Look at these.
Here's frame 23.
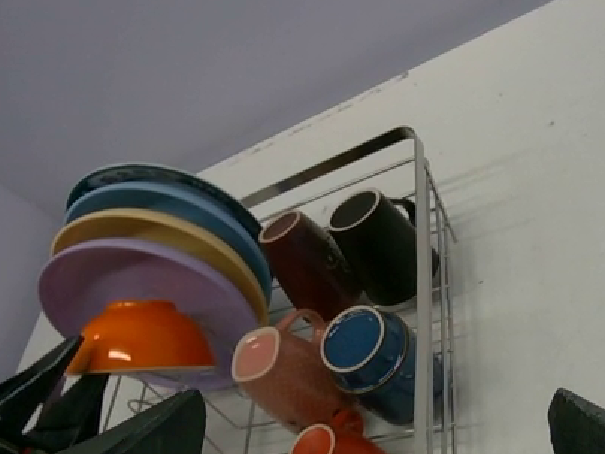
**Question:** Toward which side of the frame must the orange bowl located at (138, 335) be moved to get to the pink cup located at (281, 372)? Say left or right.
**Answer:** right

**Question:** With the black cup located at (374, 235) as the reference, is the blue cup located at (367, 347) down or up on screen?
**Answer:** down

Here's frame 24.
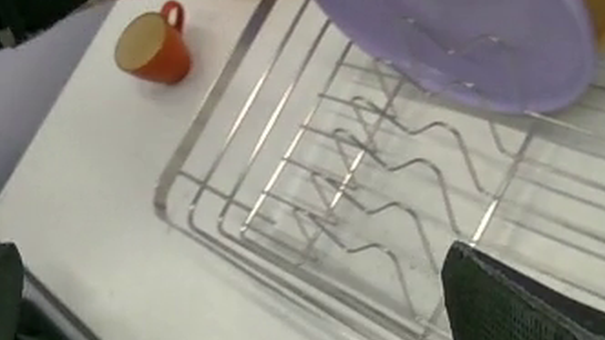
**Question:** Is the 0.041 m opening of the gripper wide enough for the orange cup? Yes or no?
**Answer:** no

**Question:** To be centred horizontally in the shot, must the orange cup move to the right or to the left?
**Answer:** right

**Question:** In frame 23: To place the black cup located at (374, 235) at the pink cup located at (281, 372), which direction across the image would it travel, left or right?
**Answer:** left

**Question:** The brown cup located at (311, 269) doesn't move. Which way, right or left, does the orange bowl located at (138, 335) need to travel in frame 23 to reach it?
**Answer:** right

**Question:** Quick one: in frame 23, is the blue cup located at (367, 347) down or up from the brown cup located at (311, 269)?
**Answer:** down

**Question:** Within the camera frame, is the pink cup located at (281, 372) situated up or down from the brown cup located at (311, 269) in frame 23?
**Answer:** down

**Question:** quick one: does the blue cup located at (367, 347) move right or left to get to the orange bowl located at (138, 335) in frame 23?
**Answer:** left

